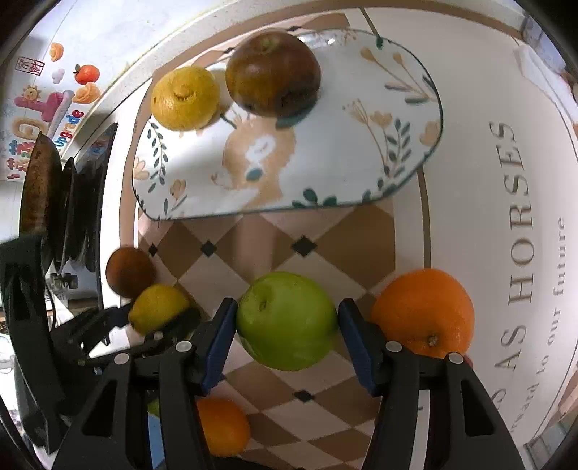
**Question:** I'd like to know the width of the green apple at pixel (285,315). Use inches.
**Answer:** 1.9 inches, roughly.

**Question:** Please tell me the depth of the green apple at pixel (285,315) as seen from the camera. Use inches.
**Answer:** It's roughly 3.6 inches from the lens.

